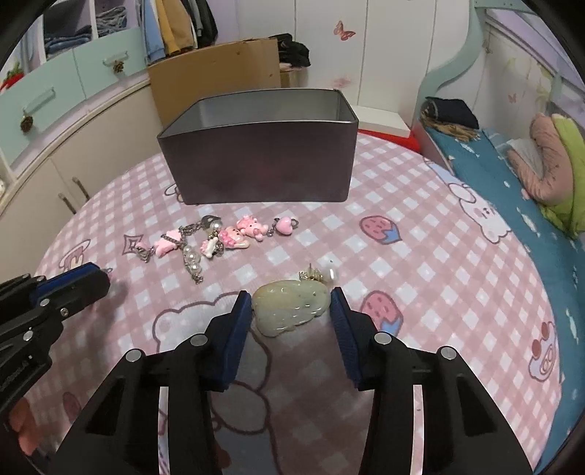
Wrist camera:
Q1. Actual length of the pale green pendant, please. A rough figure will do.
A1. 0.04 m

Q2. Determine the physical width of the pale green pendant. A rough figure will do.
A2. 0.03 m

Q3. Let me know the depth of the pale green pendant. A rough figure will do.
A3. 0.12 m

